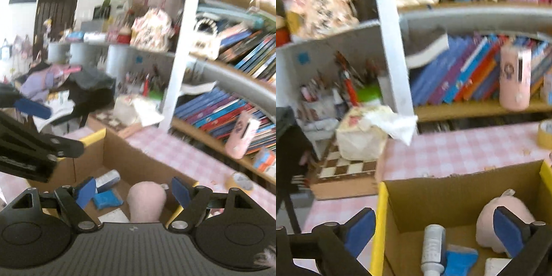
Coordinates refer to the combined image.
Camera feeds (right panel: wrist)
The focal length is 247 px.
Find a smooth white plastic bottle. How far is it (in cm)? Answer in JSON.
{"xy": [433, 242], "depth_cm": 33.7}
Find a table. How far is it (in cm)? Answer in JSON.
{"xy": [461, 148], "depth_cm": 58.3}
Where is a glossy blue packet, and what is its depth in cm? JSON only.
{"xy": [460, 260], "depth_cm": 32.6}
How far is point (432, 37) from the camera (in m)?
0.628
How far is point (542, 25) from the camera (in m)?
0.721
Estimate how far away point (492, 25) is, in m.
0.732
